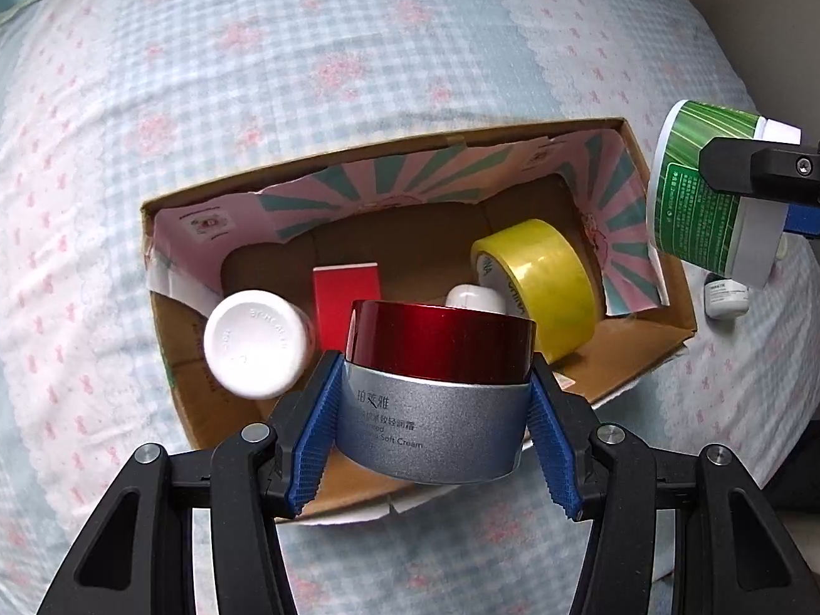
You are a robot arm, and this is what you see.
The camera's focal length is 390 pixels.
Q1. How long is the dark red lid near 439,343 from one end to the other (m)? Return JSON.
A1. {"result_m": 0.049}

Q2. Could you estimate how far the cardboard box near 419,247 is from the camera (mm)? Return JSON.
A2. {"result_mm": 287}

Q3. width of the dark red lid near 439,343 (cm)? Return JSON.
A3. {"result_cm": 1.7}

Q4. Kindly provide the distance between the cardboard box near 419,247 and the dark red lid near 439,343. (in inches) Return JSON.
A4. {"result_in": 7.9}

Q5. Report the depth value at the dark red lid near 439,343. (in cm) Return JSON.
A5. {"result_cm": 8.9}

